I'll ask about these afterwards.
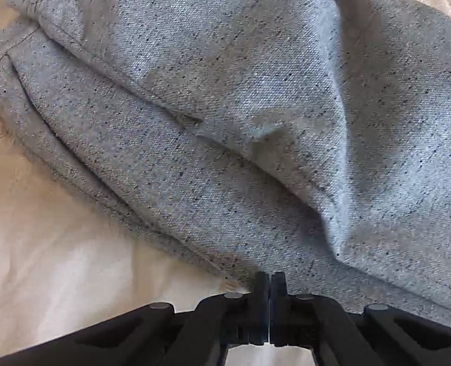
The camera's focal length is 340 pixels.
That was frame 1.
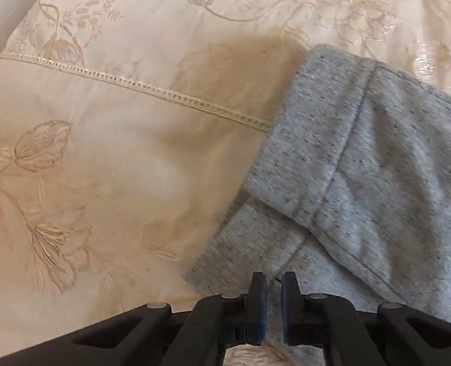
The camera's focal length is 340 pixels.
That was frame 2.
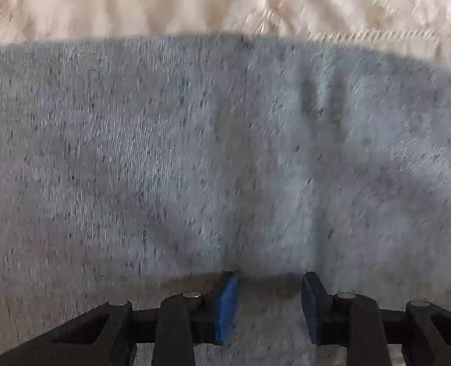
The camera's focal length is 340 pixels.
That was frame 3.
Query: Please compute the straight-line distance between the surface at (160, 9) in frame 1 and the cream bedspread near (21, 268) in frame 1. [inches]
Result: roughly 7.2 inches
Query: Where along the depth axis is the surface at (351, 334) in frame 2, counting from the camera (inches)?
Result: roughly 2.9 inches
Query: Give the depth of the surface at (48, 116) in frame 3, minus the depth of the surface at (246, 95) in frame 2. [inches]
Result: -3.8 inches
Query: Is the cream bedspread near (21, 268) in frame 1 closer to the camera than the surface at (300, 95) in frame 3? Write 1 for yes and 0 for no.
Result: 0
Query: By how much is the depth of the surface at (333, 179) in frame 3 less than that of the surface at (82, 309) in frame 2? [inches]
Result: 2.6 inches
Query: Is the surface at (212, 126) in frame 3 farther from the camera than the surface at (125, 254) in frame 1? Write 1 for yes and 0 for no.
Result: 0
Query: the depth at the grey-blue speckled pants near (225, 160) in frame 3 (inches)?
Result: roughly 6.0 inches
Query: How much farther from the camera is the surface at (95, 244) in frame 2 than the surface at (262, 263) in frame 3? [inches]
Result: 3.1 inches
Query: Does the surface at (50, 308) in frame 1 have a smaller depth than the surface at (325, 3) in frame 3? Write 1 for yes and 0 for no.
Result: 0
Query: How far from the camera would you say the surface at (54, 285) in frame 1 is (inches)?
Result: roughly 7.5 inches
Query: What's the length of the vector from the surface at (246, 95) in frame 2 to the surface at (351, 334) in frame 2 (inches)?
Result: roughly 8.2 inches
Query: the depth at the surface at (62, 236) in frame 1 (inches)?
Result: roughly 7.8 inches
